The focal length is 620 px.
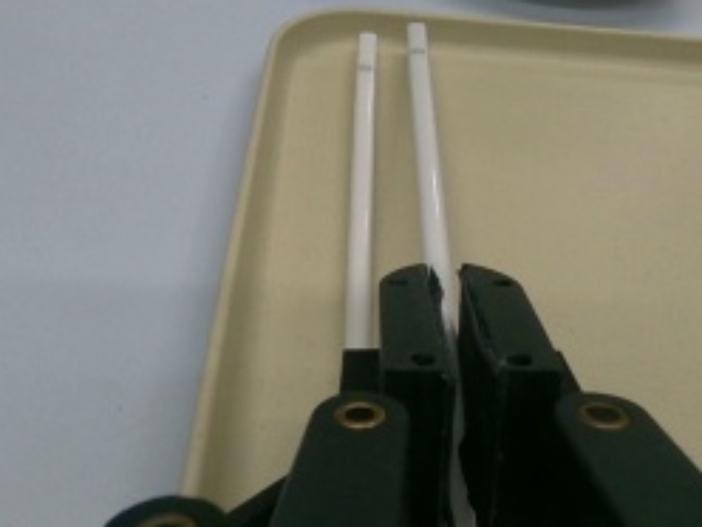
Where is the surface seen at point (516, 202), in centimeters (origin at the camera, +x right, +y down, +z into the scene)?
(4.9, -1.8, 18.0)

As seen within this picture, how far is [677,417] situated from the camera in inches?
5.13

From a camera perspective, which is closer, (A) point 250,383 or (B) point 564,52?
(A) point 250,383

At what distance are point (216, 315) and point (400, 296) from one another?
4.7 cm

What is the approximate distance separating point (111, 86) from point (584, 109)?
166 mm

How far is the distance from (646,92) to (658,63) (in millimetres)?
21

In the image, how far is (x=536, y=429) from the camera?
7.4 cm

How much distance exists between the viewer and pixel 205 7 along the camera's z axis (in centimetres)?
26.3

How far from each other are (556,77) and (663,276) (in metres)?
0.10

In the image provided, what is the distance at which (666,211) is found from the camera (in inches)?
7.18

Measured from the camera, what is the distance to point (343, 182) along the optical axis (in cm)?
18.0

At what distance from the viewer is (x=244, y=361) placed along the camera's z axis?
0.13 metres

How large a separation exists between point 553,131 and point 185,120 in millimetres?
123

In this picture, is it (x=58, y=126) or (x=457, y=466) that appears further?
(x=58, y=126)

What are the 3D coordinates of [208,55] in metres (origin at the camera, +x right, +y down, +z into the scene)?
(-0.053, -0.077, 0.234)

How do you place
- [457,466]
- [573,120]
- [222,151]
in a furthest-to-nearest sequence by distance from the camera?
1. [573,120]
2. [222,151]
3. [457,466]

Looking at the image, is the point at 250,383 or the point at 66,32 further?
the point at 66,32

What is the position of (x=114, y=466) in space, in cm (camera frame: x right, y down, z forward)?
(-4.5, 3.9, 11.8)

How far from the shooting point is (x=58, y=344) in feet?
0.45

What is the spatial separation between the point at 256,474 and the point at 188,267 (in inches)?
2.38

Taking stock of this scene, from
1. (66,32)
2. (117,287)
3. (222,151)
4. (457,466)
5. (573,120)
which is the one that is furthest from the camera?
(66,32)

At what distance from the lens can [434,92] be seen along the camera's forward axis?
221 mm

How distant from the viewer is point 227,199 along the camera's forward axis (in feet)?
0.58
